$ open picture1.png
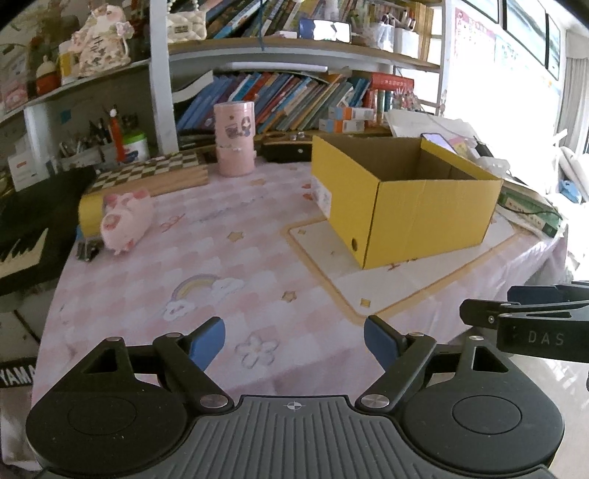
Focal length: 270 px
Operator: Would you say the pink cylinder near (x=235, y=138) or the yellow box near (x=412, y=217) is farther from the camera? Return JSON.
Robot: {"estimate": "pink cylinder"}
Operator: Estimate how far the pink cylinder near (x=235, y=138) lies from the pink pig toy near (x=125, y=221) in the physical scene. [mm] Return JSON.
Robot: {"estimate_mm": 296}
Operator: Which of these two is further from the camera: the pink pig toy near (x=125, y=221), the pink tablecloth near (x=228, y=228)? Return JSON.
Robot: {"estimate": "pink tablecloth"}
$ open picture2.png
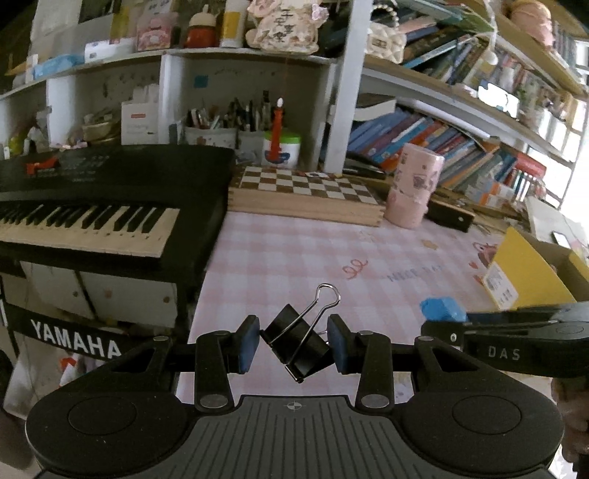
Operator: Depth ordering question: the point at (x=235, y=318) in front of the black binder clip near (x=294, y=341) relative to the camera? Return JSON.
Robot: {"estimate": false}
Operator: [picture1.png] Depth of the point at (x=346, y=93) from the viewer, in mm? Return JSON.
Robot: {"estimate_mm": 773}
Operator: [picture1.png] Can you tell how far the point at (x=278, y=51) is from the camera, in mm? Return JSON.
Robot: {"estimate_mm": 650}
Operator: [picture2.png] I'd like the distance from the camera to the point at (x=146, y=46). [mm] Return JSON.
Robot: {"estimate_mm": 435}
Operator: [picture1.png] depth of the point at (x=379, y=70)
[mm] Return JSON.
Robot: {"estimate_mm": 951}
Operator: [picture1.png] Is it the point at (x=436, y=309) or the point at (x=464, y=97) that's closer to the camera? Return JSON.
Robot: {"estimate": "point at (x=436, y=309)"}
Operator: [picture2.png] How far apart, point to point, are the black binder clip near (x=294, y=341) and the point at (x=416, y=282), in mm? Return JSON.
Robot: {"estimate_mm": 307}
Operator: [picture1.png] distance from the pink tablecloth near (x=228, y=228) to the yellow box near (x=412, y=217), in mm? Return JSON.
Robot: {"estimate_mm": 261}
